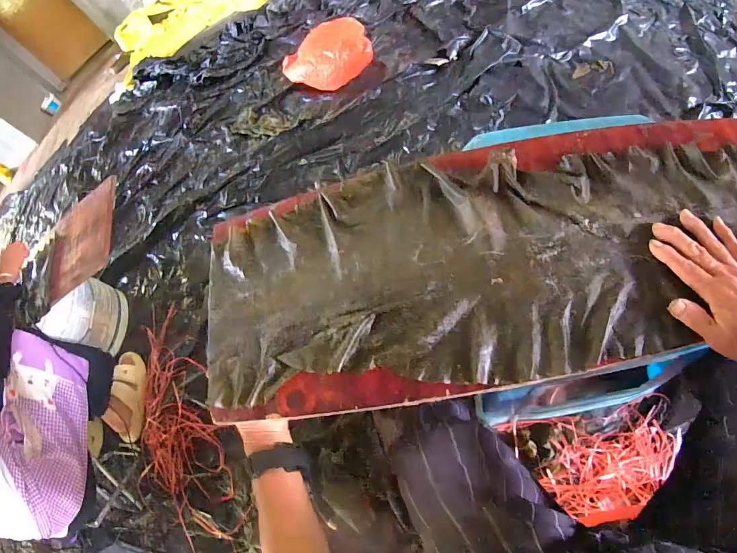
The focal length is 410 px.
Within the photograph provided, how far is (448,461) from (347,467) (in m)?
0.434

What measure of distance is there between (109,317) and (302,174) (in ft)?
2.342

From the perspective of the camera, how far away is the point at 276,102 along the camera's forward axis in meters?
1.203

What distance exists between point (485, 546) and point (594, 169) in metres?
0.385

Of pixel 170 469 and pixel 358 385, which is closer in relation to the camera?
pixel 358 385

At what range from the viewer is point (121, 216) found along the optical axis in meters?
1.287

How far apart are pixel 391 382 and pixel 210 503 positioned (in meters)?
0.760

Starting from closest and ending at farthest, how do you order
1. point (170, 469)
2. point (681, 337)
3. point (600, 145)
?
point (681, 337), point (600, 145), point (170, 469)

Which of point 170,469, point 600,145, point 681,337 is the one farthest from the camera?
point 170,469

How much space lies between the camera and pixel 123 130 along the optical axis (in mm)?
1485

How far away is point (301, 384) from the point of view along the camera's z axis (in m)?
0.390

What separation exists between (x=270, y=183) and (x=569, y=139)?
870mm

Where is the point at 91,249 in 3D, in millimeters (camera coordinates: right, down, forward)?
(-608, -72, 755)

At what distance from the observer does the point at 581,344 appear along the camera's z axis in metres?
0.318

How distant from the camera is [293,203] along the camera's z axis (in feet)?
1.561

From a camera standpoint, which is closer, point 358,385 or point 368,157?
point 358,385

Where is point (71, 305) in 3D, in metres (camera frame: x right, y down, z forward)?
(-0.837, 0.059, 0.931)

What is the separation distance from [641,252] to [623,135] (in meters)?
0.141

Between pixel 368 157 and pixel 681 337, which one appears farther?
pixel 368 157

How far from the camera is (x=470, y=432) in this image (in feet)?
1.270

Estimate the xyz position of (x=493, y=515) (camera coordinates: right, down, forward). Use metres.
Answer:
(0.115, 0.226, 0.330)

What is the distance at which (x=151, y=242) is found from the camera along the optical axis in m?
1.183

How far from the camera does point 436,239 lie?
398mm
